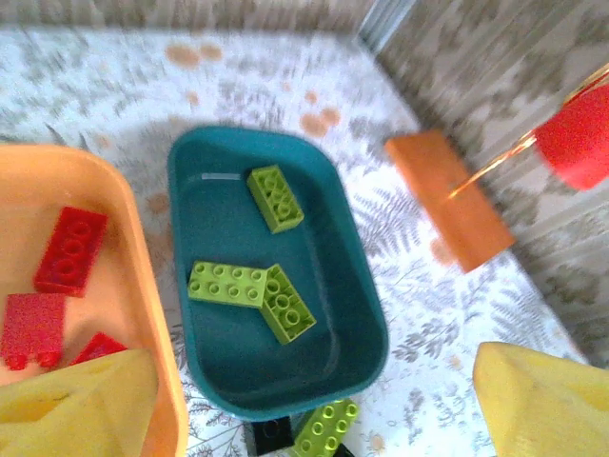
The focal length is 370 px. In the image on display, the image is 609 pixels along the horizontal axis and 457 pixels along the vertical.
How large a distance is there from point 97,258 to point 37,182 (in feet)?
0.230

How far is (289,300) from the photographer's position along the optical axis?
339mm

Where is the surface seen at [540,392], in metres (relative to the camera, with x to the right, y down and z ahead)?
(0.043, 0.030, 0.068)

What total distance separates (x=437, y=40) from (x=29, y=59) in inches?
22.34

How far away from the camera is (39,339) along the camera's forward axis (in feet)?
0.750

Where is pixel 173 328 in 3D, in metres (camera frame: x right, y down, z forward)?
(-0.109, 0.081, 0.299)

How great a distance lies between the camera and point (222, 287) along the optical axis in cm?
30.7

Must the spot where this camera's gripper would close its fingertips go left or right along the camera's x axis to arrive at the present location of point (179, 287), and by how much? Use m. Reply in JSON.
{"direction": "left", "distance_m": 0.089}

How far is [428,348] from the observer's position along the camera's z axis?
405mm

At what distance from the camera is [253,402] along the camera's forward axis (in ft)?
0.949

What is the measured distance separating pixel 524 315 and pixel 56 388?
0.560 metres

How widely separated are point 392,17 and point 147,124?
48.7 cm

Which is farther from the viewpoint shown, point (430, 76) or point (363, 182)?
point (430, 76)

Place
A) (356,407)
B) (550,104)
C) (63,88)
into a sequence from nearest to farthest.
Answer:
(356,407)
(63,88)
(550,104)

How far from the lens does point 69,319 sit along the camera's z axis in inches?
10.50

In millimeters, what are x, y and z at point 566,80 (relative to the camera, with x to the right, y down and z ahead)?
(346, -199, 490)

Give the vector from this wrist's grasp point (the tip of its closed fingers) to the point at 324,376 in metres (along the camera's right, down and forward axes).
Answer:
(0.014, 0.097, 0.236)

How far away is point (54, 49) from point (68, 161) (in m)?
0.189

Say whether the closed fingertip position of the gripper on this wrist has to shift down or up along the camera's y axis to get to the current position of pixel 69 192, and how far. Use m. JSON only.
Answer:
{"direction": "up", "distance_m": 0.063}

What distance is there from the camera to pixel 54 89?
35.2cm

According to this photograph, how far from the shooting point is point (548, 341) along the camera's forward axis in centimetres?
49.9

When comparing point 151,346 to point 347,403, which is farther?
point 347,403

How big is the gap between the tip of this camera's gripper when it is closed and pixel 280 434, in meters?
0.220

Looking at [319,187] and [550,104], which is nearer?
[319,187]

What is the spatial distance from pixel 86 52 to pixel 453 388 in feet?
1.736

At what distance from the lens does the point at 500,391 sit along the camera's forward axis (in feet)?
0.270

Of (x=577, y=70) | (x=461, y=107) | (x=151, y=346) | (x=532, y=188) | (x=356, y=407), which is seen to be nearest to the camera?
(x=151, y=346)
